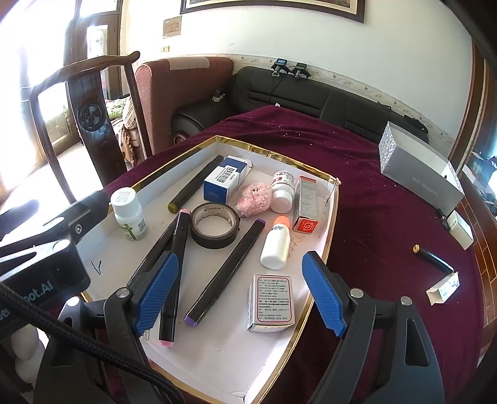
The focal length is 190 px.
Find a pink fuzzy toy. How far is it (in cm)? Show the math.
Pixel: (253, 204)
Edges: (236, 203), (272, 195)
Size in pixels = sqrt((272 - 236)^2 + (203 - 195)^2) = 37 px
True size: about 4.6 cm
Depth = focal length * true size / size in pixels = 190 * 4.6 / 37 = 23.6 cm
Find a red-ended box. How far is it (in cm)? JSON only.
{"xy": [307, 204], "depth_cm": 24.0}
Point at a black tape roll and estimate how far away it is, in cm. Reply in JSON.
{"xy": [215, 229], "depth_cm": 22.9}
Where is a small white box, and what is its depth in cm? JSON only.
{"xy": [271, 302], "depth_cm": 13.8}
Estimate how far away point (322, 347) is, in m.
0.14
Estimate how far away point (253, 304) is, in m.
0.14
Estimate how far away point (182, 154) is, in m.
0.27
